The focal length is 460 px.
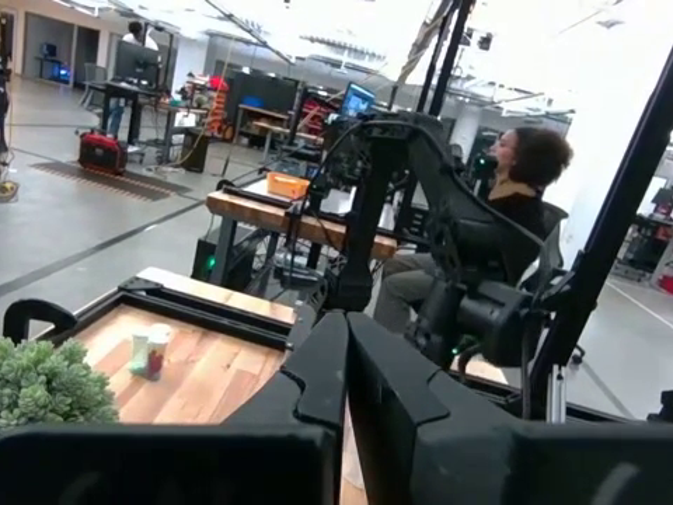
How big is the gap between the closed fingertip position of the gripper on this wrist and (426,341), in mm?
500

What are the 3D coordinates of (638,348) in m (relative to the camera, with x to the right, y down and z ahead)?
(2.421, 0.773, 3.750)

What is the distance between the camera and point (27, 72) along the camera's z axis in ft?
16.821

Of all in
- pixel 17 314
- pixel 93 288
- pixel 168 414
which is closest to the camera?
pixel 168 414

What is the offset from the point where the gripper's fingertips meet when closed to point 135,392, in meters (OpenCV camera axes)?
(-0.263, 0.159, 0.456)

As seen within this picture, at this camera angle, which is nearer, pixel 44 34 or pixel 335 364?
pixel 335 364

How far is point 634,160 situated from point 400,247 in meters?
1.168

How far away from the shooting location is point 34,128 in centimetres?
524.0

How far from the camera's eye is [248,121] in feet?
16.572

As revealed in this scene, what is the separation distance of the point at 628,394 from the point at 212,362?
3110 mm

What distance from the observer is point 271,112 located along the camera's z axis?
192.54 inches

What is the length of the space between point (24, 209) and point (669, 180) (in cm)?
582.3

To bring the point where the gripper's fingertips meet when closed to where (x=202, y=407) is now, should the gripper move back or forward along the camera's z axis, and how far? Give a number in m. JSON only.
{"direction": "forward", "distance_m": 0.466}

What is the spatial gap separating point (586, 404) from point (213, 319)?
2612mm

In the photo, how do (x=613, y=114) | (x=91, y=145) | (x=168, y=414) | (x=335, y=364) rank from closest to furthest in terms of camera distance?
(x=335, y=364) < (x=168, y=414) < (x=613, y=114) < (x=91, y=145)

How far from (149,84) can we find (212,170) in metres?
1.190

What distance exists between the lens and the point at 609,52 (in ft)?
13.943

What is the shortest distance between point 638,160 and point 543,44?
4.450 m

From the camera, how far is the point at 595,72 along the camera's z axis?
433.2cm

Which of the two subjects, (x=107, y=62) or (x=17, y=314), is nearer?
(x=17, y=314)

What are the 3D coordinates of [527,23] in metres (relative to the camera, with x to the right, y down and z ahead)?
(1.788, -2.151, 4.352)

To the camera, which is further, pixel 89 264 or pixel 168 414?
pixel 89 264

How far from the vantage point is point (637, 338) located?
396.8 cm

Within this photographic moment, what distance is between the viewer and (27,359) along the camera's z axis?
366 mm

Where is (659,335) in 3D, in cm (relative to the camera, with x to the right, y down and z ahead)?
(288.4, 74.8, 418.6)

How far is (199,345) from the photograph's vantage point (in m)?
0.710

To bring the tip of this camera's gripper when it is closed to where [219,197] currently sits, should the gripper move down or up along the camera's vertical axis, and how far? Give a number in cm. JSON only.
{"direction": "up", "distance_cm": 23.8}
